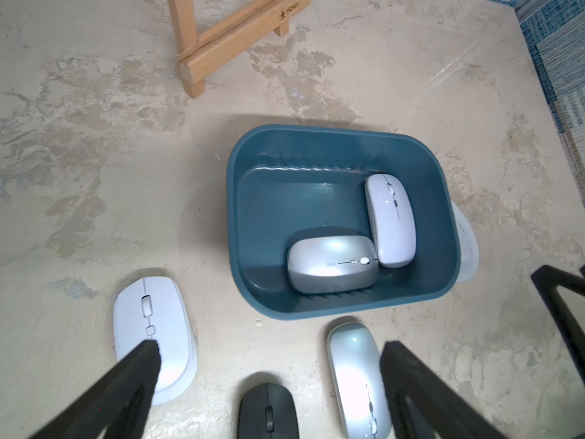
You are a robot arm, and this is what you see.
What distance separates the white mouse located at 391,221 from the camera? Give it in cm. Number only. 28.9
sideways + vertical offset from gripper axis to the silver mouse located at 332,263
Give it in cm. right 6.2 / down 7.3
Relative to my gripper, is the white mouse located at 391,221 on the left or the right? right
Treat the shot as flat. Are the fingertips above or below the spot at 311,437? above
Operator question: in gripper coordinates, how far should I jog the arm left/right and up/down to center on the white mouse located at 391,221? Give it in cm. right 13.9 / down 5.1
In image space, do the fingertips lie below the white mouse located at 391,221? yes
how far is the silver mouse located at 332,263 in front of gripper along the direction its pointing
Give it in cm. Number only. 14.5
